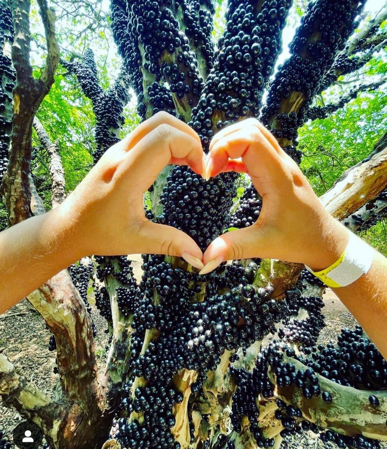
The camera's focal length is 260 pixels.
Input: Let's figure out how wide the white paper wristband at column 348, row 264 is. (in centimetres) Answer in a sentence.
Output: Width-wise, the white paper wristband at column 348, row 264 comes in at 2.4 centimeters.
Input: How far off is the white paper wristband at column 348, row 264 from whoever took this picture in centimetres? Answer in a sentence.
Output: The camera sees the white paper wristband at column 348, row 264 at a depth of 22.7 centimeters.
